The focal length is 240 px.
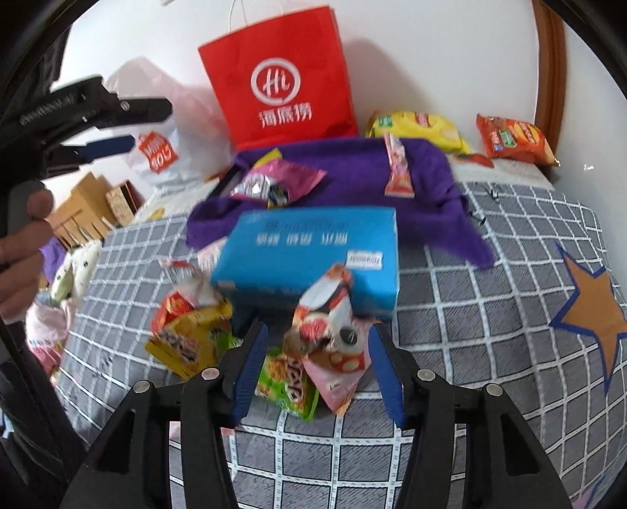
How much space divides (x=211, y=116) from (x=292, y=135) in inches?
7.24

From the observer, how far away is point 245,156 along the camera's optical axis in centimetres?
39.2

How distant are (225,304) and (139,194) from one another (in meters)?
0.813

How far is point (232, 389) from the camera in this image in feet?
0.220

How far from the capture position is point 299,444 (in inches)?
5.54

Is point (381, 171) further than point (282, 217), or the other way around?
point (381, 171)

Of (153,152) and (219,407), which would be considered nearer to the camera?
(219,407)

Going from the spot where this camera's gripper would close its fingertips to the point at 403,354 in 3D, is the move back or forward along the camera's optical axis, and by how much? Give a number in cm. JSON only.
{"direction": "back", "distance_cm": 4.6}

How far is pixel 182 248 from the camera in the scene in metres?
0.312

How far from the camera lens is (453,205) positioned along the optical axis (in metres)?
0.215

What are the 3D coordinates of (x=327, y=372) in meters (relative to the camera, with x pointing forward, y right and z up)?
(0.130, 0.005, -0.062)

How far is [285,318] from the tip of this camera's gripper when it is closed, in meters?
0.094

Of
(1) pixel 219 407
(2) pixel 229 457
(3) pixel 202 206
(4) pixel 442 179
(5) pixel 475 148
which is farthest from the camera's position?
(5) pixel 475 148

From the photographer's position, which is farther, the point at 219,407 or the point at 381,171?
the point at 381,171

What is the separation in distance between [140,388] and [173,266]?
0.526ft

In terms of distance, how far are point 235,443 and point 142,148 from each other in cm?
53.7

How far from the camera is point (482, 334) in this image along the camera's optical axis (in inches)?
6.56

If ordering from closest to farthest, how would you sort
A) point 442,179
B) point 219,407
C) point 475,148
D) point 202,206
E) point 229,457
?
point 219,407 → point 229,457 → point 442,179 → point 202,206 → point 475,148

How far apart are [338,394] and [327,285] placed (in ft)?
0.235

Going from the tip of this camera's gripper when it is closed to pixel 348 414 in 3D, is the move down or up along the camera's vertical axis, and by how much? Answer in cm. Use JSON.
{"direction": "down", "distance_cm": 7.2}

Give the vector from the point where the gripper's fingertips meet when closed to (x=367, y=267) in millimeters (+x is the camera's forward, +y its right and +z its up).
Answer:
(37, 33, 36)

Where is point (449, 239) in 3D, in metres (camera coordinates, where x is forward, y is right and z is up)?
(0.217, 0.132, 0.027)

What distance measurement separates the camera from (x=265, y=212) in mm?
226

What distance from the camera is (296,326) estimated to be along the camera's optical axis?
127 mm

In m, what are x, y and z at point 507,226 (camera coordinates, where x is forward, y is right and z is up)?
(0.224, 0.230, 0.049)

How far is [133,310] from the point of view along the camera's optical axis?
25.9 centimetres

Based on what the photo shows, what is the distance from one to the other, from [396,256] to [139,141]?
517mm
